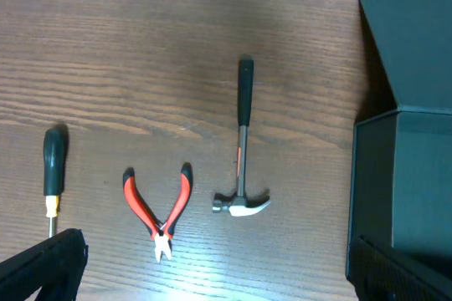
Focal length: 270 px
Taking the green-handled screwdriver located at [55, 139] as the fixed target, in which direction, right or left, must the small hammer located at [242, 207] travel within the frame? Answer: left
Is the dark teal-green cardboard box located at [416, 210] to the right of the gripper? Write 1 for yes and 0 for no. Answer: 1
is the dark teal-green cardboard box located at [416, 210] down or up from the green-handled screwdriver located at [55, 139] in the photo? one word answer Answer: down
